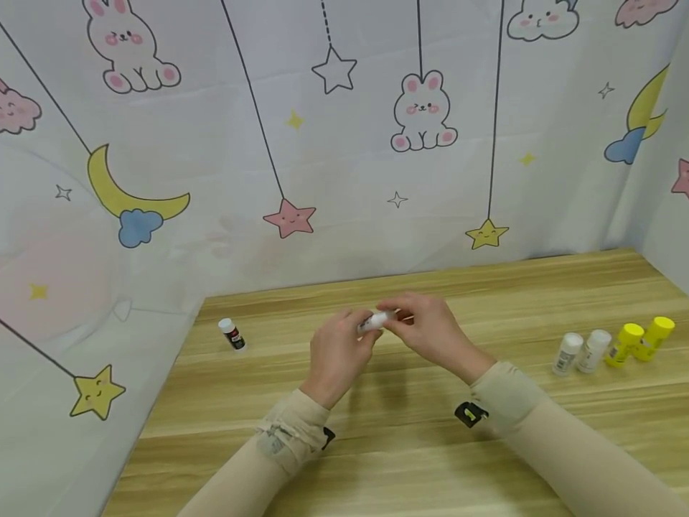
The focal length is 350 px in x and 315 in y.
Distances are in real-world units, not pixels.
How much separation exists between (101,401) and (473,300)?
0.659 meters

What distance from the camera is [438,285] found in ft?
2.483

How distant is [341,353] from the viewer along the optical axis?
46.2cm

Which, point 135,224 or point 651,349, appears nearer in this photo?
point 651,349

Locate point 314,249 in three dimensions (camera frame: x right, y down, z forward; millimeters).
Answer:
(-66, -22, 783)

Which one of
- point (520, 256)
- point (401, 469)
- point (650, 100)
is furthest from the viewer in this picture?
point (520, 256)

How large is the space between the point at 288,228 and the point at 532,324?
0.514 metres

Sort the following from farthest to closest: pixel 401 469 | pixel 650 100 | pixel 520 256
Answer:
pixel 520 256 > pixel 650 100 > pixel 401 469

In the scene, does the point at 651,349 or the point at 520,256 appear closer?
the point at 651,349

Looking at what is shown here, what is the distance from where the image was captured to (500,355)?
1.978 ft

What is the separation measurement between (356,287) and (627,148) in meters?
0.608

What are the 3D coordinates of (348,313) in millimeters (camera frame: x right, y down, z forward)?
(6, 91, 526)

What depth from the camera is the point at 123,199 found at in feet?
2.142

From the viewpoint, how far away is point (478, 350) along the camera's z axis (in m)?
0.435

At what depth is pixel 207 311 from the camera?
0.830m

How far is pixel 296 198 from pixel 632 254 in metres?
0.741

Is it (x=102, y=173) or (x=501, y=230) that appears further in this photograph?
(x=501, y=230)

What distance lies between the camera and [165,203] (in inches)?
27.40

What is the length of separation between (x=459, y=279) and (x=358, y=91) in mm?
462

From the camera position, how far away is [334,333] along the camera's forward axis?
47.4 centimetres

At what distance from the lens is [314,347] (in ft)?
1.603

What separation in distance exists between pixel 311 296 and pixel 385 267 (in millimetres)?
186

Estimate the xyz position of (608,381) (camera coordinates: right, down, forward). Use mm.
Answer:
(411, 212, 524)
